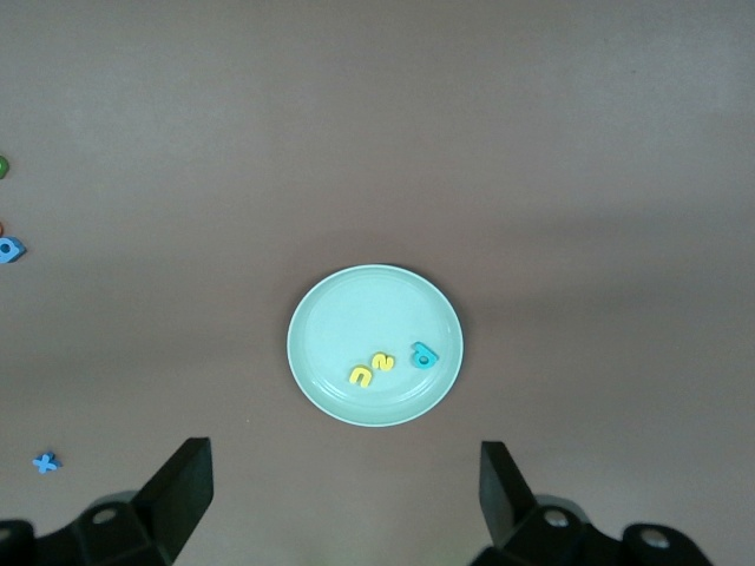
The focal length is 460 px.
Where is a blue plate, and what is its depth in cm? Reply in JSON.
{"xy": [368, 311], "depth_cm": 52.3}
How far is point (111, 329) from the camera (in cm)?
53.6
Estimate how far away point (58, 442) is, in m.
0.580
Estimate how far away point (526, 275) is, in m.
0.514
